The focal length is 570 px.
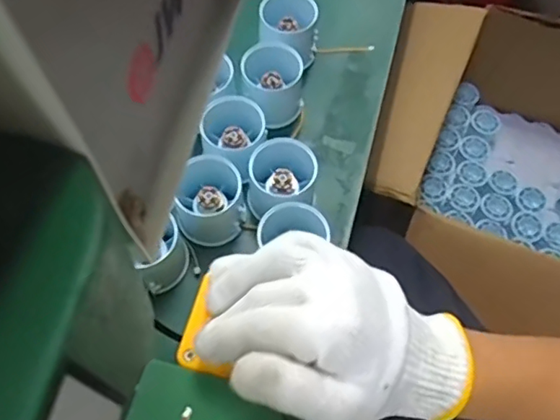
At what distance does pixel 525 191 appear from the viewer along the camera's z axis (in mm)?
1046

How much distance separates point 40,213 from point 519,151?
1181 millimetres

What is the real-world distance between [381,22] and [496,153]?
62.8 cm

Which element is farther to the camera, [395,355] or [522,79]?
[522,79]

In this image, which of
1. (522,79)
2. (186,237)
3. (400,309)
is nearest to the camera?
(400,309)

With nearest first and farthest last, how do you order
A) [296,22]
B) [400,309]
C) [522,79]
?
[400,309] → [296,22] → [522,79]

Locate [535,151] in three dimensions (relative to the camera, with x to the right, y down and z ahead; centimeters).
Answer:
(51.5, -11.7, 114.2)

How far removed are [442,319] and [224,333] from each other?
0.490ft

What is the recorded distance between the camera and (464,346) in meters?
0.344

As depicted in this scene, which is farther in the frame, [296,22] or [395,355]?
[296,22]

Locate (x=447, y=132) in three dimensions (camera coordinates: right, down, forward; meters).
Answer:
(0.331, -0.154, 1.121)

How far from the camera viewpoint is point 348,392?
0.982 feet

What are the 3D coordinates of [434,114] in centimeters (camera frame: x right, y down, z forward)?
(25.8, -15.9, 94.2)

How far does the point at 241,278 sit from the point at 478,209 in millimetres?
792

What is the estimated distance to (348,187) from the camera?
1.571 feet

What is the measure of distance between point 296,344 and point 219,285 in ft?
0.240

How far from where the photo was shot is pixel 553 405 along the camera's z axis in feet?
1.186

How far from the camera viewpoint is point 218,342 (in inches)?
12.01

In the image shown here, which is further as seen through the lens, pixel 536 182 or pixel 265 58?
pixel 536 182

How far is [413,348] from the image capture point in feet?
1.089

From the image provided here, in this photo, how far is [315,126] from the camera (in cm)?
50.5

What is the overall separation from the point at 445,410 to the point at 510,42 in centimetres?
92.9

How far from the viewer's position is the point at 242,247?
45.2 cm
